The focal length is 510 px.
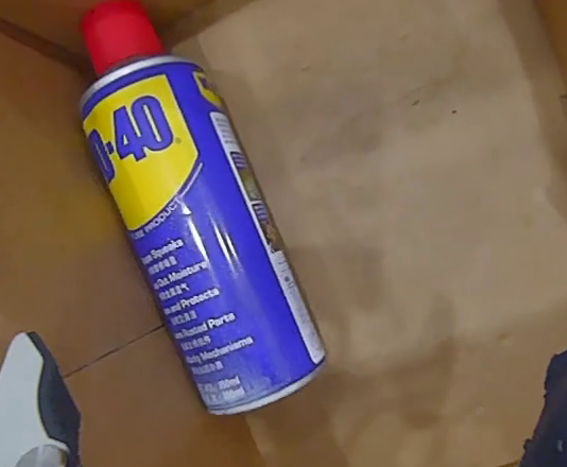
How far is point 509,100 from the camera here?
0.256 m

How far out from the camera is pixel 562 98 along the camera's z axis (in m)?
0.251

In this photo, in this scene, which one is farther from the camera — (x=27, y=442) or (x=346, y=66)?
(x=346, y=66)

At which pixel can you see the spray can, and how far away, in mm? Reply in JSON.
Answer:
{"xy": [192, 238], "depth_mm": 225}

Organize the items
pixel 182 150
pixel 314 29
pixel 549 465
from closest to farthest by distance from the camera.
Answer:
pixel 549 465 < pixel 182 150 < pixel 314 29

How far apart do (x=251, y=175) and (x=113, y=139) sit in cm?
6.2

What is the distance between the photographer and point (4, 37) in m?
0.232

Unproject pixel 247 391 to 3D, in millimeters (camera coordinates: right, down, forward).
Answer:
(-18, 72, 222)

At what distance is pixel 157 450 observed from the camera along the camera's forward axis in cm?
20.6

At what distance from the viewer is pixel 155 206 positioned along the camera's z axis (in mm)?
227

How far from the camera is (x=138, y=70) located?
0.230 metres

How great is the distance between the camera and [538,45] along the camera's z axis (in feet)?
0.829

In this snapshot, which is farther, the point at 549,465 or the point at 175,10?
the point at 175,10

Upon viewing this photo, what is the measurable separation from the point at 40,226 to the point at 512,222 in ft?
0.712

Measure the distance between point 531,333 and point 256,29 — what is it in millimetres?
215

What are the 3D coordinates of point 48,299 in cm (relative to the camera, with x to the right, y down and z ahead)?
(-8.7, 2.5, 18.6)

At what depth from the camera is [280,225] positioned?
28.2 centimetres

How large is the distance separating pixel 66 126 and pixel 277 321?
133mm
